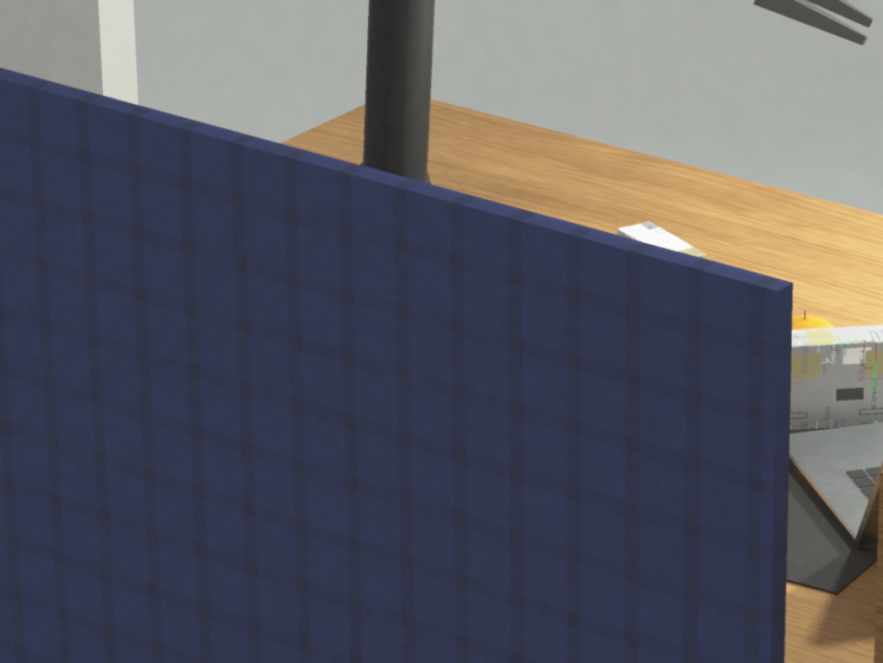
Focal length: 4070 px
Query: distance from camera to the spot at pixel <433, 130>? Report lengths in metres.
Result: 4.64 metres.
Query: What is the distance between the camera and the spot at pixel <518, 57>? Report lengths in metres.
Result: 6.93 metres.
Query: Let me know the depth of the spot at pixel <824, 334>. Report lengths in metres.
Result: 3.87 metres.
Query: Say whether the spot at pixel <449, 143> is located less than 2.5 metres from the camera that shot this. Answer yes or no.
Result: No.
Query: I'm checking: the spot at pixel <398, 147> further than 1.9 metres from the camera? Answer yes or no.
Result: Yes.
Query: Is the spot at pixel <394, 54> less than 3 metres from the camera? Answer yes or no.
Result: No.
